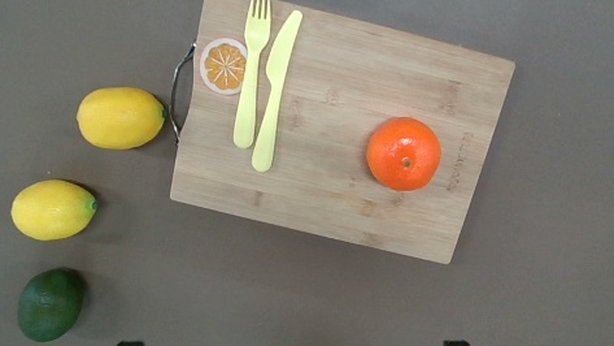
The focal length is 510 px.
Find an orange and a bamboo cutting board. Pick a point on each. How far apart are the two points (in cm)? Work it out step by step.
Orange: at (403, 150), depth: about 49.2 cm
Bamboo cutting board: at (358, 74), depth: about 53.0 cm
Difference across the image: about 9.0 cm
Depth difference = 53.0 - 49.2 = 3.8 cm
Straight-line distance = sqrt(difference across the image^2 + depth difference^2) = sqrt(9.0^2 + 3.8^2) = 9.8 cm
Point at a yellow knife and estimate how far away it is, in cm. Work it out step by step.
Location: (284, 44)
Edge pixels: (257, 171), (289, 14)
Size in pixels = sqrt((289 - 257)^2 + (171 - 14)^2) = 160 px
True size: about 16.9 cm
Depth = focal length * true size / size in pixels = 510 * 16.9 / 160 = 53.9 cm
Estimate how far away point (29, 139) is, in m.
0.562
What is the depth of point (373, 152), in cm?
50.7
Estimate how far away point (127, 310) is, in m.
0.615
